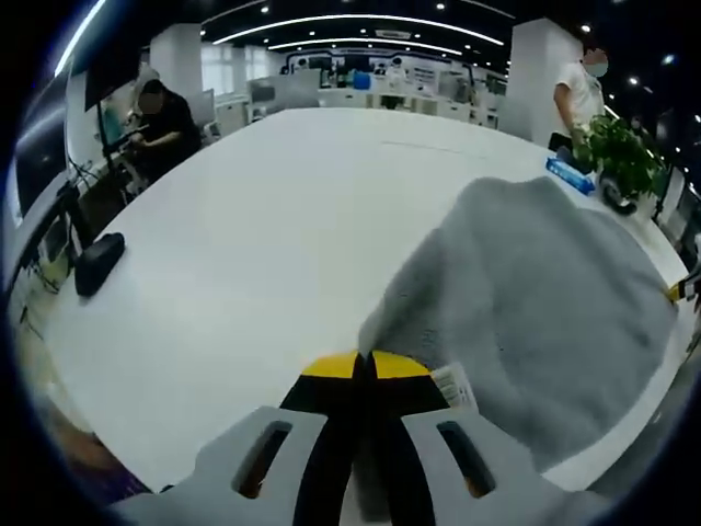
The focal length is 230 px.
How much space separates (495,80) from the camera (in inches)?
133.72

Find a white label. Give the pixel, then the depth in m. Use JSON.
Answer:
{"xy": [451, 386], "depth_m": 0.100}

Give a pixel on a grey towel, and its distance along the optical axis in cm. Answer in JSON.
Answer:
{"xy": [547, 317], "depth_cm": 12.6}

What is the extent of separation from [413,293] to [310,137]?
1.463 feet

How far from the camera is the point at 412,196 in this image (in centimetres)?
26.1

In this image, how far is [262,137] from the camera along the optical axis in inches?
19.30

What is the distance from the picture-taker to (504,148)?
572 millimetres

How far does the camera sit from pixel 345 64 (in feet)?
13.899

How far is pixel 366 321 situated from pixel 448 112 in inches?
111.70

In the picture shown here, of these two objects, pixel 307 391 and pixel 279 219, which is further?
pixel 279 219

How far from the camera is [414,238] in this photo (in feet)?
0.663

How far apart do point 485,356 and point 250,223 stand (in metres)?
0.228

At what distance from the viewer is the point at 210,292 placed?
14.8 centimetres

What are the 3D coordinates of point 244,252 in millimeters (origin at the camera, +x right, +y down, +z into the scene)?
(-98, -1, 181)

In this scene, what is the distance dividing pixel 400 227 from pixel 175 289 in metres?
0.208

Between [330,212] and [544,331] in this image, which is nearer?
[544,331]

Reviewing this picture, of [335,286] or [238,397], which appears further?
[335,286]

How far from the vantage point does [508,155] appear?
508 mm

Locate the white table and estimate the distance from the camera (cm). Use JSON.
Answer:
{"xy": [274, 242], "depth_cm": 19.2}

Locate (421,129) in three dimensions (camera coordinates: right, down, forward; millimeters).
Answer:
(175, -354, 582)
